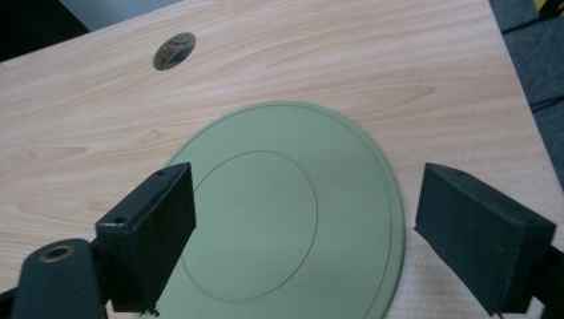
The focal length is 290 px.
Could you check which is nearer to the camera, the point at (343,28) or the point at (278,219)? Tell me briefly.
The point at (278,219) is in front.
Guess how far the point at (57,205) is from the lens. Tell me briefly.
Close to 23.1cm.
Of the point at (260,49) and the point at (403,279), which sits deeper in the scene? Tell me briefly.
I think the point at (260,49).
distance camera the point at (242,40)
Tell me briefly.
Approximately 24.6cm.
Check: the point at (268,279) nearer than 8cm to camera?
No.
